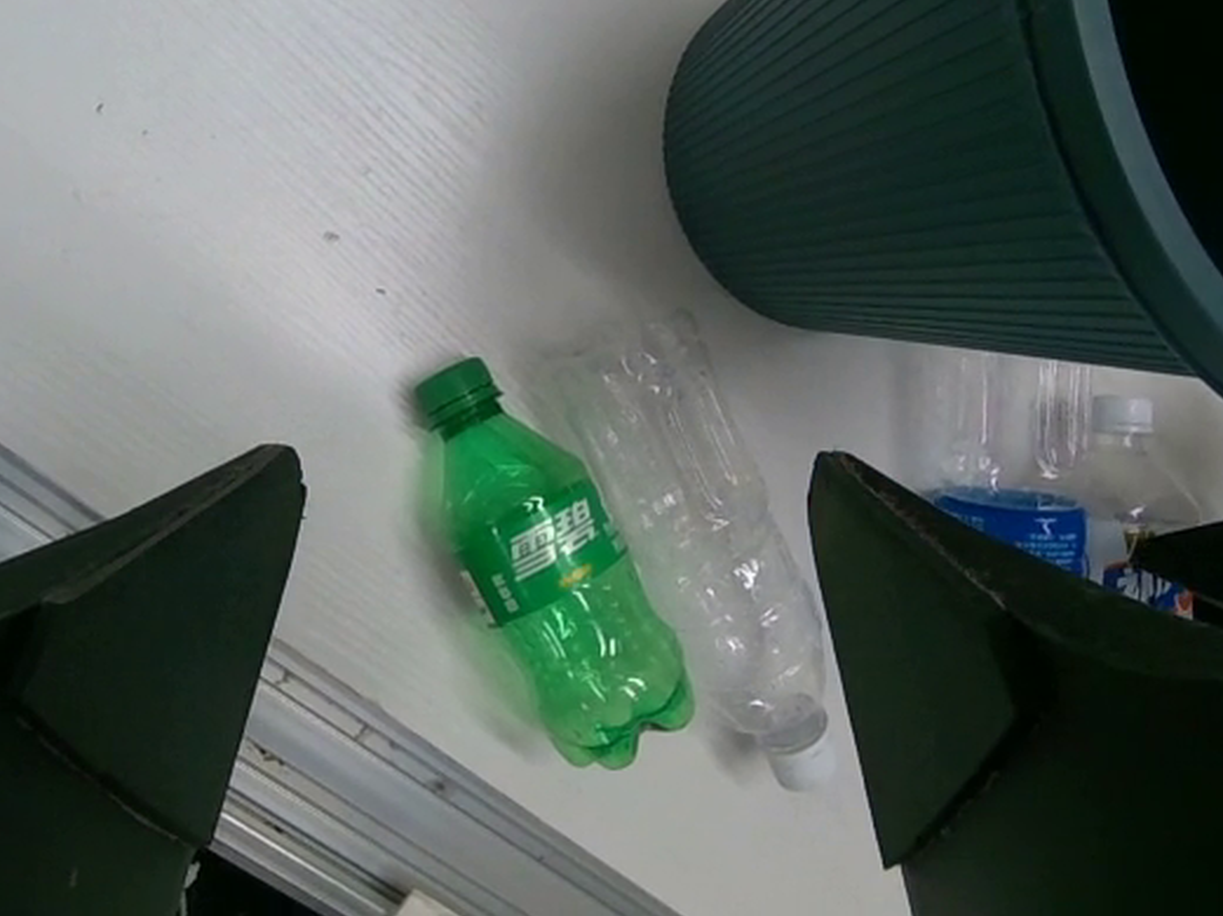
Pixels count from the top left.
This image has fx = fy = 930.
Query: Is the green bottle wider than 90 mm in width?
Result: No.
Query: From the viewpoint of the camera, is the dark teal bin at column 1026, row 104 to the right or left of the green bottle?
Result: right
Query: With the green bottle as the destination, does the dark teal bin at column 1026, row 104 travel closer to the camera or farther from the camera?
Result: farther
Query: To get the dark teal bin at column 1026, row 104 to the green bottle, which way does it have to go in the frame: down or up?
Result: down
